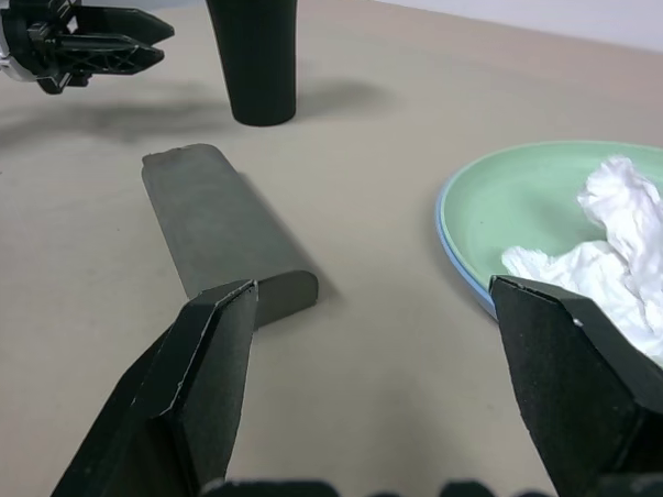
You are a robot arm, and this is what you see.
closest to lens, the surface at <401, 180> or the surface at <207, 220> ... the surface at <207, 220>
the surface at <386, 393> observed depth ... 16.9 centimetres
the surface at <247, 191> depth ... 23.5 centimetres
